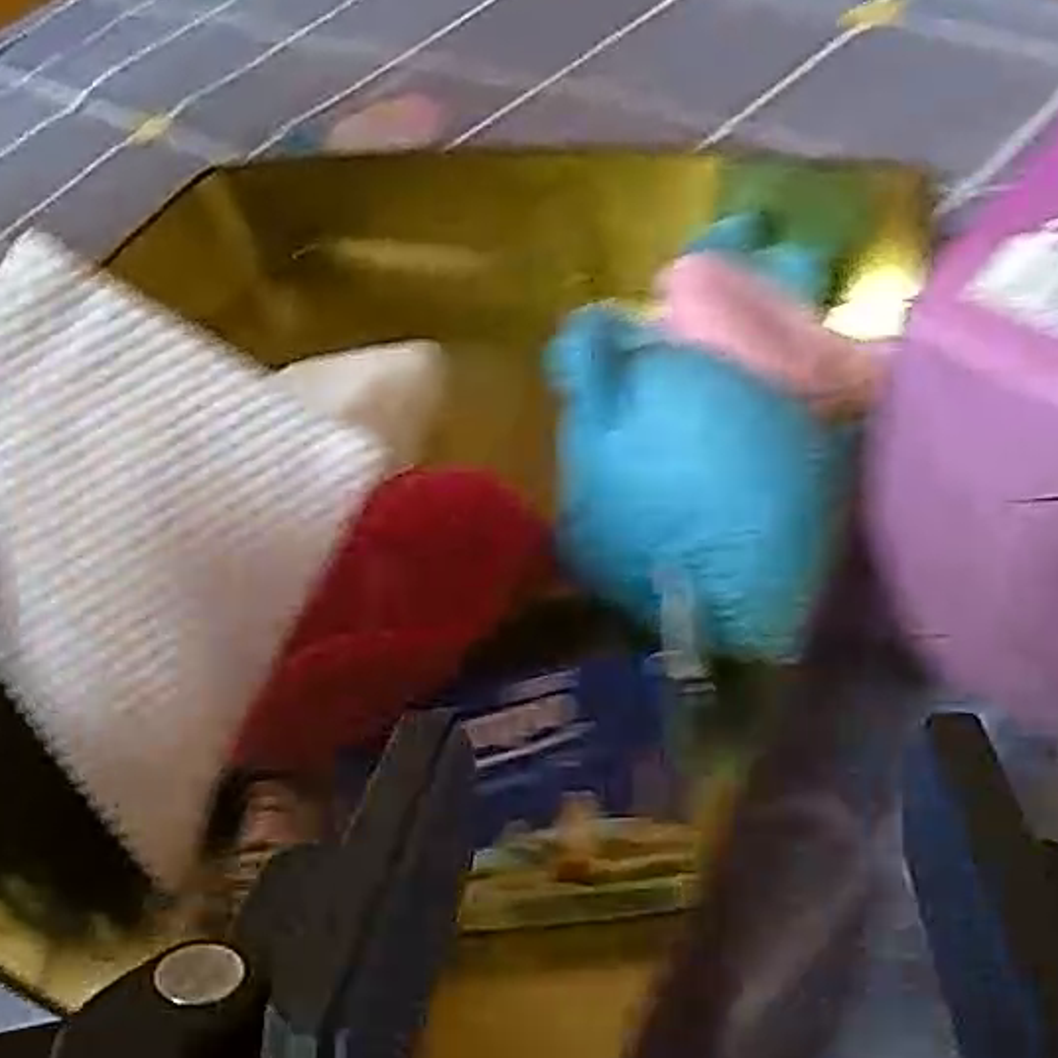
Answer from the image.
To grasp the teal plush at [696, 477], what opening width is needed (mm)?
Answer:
It measures about 61 mm.
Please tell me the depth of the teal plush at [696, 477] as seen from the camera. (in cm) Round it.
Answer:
Roughly 24 cm from the viewpoint.
